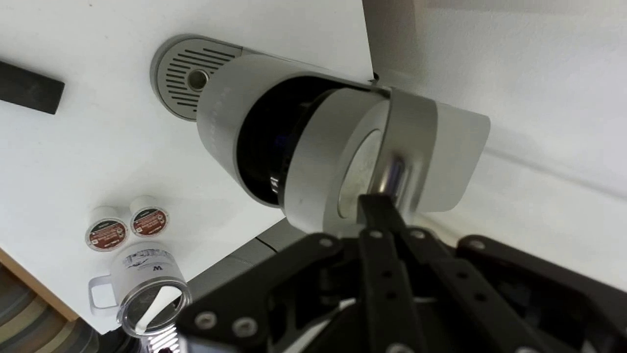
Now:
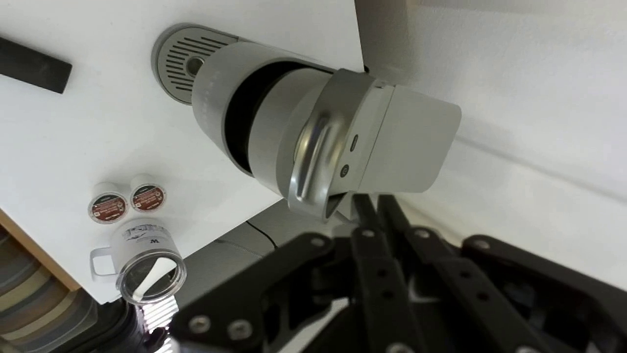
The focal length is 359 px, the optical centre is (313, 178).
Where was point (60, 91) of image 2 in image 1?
[53, 111]
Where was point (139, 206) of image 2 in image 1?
[140, 231]
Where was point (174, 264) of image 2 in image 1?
[179, 292]
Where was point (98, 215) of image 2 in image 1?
[96, 243]
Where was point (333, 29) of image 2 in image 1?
[341, 35]
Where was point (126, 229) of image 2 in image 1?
[126, 255]
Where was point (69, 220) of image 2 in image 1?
[66, 248]
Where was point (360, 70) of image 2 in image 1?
[369, 78]
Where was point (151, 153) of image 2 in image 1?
[152, 173]
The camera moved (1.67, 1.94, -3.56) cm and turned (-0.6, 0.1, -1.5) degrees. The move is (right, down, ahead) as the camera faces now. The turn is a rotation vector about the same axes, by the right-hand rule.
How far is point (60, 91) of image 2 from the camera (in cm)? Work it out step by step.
In image 1: (53, 111)
Lens distortion: small
Corrected for the turn = (53, 111) rotated by (0.6, -0.1, 1.5) degrees = (53, 100)
Parallax in y = 100 − 91 = 9 px, too small to triangulate
Estimated depth ≈ 44.0 cm
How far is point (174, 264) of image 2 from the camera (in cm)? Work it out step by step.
In image 1: (179, 292)
Lens distortion: small
Corrected for the turn = (179, 292) rotated by (0.6, -0.1, 1.5) degrees = (176, 284)
Parallax in y = 284 − 264 = 20 px
Pixels from centre = 284 − 178 = 106 px
Depth = (focal length × move down − pixels from centre × move ahead) / parallax = (359 × 1.94 − 106 × (-3.56)) / 20 = (696.46 − (-377.36)) / 20 = 1073.82 / 20 = 53.7 cm
